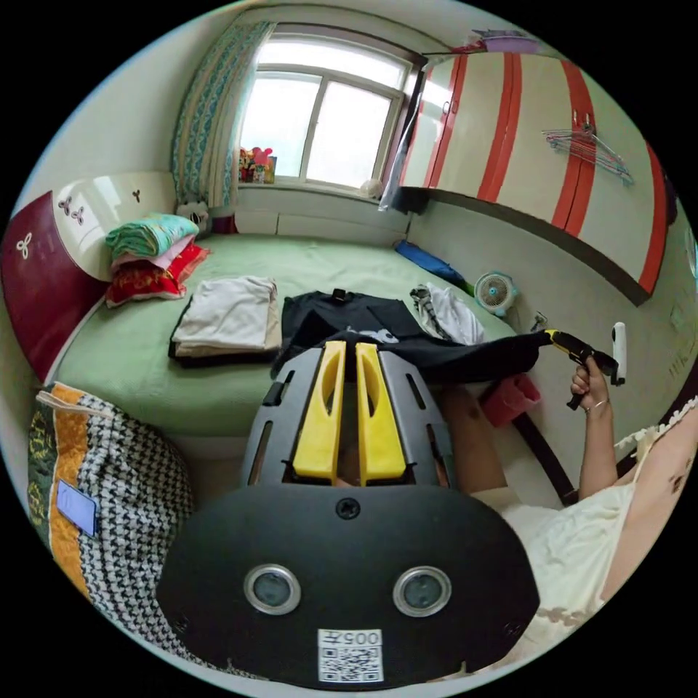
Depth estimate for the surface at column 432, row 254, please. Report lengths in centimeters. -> Approximately 195.2 cm.
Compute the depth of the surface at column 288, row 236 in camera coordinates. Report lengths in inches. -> I'd say 70.3 in.
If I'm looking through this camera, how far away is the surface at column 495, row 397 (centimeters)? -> 114.2 cm, roughly.
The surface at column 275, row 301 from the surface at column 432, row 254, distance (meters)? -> 1.911 m
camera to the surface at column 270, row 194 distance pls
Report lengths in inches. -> 58.9 in or so.
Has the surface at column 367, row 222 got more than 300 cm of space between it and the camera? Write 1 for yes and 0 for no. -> 0
